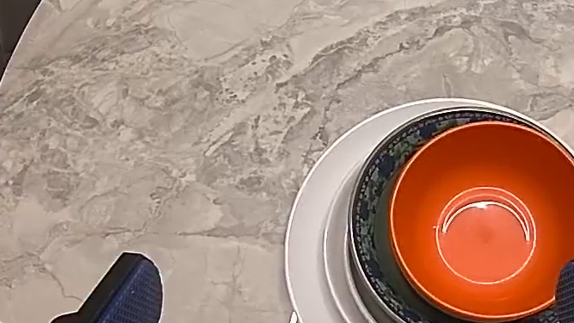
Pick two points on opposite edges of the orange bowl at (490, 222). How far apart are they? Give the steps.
Actual size ≈ 11.3 cm
Edges: (429, 299), (550, 138)
Size in the image = √((550 - 429)² + (299 - 138)²) = 201 px
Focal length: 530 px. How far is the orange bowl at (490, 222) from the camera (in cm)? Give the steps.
Distance = focal length · actual size / size in the image = 530 · 11.3 / 201 = 29.8 cm
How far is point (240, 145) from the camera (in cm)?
39.6
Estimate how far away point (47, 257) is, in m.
0.347
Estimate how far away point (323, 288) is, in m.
0.319
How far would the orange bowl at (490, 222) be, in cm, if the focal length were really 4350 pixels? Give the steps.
Distance = focal length · actual size / size in the image = 4350 · 11.3 / 201 = 244.6 cm
